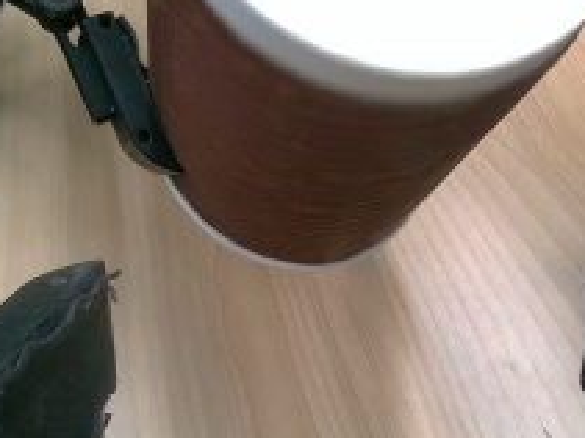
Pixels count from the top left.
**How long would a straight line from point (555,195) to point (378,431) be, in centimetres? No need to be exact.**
About 12 centimeters.

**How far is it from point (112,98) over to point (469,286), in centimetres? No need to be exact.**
About 14 centimeters.

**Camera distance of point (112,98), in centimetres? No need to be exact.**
About 15 centimeters.

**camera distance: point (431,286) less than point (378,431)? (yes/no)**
No.

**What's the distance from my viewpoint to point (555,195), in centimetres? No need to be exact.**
About 24 centimeters.

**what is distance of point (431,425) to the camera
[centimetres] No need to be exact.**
About 19 centimeters.

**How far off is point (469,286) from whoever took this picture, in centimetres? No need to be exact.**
About 22 centimeters.

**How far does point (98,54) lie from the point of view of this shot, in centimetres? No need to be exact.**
About 15 centimeters.

